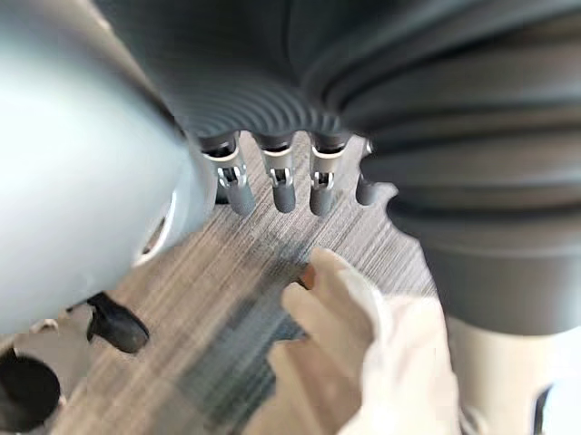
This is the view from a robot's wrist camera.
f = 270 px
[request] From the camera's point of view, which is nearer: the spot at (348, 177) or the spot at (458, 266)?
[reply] the spot at (458, 266)
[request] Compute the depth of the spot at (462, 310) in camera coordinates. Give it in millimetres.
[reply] roughly 72 millimeters
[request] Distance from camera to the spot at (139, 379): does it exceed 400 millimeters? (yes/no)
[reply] yes
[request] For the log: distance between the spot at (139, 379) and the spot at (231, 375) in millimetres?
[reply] roughly 200 millimeters
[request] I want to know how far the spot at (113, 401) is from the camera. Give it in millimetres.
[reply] roughly 608 millimeters
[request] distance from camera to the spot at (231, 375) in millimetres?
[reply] roughly 643 millimeters
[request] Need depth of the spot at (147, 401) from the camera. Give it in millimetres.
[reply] roughly 620 millimeters
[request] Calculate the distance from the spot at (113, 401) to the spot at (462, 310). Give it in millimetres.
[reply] roughly 791 millimeters
